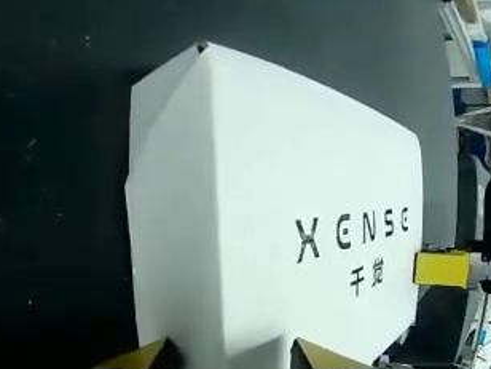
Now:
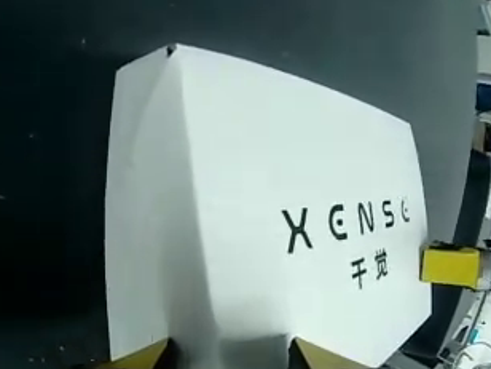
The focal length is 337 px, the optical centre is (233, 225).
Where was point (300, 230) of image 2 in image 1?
moved
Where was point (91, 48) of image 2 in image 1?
[99, 60]
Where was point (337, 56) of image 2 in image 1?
[331, 65]
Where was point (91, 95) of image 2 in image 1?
[102, 105]
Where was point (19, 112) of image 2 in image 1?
[22, 125]
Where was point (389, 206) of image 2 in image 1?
moved
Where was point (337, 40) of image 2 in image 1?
[329, 49]
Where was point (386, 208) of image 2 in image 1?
moved
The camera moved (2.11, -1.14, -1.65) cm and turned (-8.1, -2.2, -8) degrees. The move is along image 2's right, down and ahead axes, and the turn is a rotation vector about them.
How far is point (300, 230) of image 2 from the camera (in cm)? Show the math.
Match in image 1: it moved, so can't triangulate
Depth by eye: about 12.4 cm
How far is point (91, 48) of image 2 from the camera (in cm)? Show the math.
Match in image 1: (99, 60)
Lens distortion: too large to triangulate
Depth by eye: about 11.2 cm
